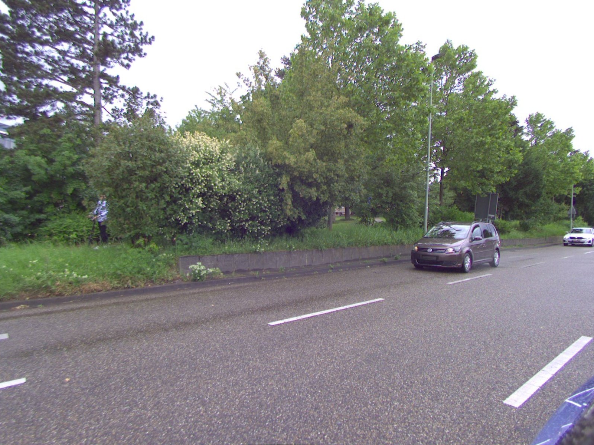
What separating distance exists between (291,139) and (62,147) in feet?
34.5

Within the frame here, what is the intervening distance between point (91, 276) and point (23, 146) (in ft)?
37.4

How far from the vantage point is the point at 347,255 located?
13.0 meters

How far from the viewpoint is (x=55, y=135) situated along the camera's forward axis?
49.7 ft

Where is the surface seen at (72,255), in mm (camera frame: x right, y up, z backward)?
(-4649, -667, -7441)

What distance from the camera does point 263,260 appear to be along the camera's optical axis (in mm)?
10335

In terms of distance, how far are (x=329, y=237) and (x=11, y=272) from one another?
28.4ft

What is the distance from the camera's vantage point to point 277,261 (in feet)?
35.2

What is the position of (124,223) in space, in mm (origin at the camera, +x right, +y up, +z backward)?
(-4149, -23, -8698)

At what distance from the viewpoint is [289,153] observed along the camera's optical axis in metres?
11.8

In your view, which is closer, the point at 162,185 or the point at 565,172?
the point at 162,185

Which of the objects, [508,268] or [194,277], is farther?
[508,268]

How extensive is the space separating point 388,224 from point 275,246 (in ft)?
27.4

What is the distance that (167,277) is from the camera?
8056 millimetres

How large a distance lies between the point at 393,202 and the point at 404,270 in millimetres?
5669

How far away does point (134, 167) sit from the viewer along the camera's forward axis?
29.8 ft

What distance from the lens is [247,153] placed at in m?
11.0

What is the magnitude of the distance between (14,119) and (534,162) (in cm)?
3329

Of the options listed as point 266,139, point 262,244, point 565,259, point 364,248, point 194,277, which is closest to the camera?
point 194,277

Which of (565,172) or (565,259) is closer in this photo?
(565,259)

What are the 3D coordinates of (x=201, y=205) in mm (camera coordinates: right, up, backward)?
(-2456, 405, -9347)

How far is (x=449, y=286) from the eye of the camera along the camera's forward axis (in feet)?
29.7

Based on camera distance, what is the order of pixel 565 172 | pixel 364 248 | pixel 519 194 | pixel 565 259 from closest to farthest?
pixel 364 248
pixel 565 259
pixel 519 194
pixel 565 172
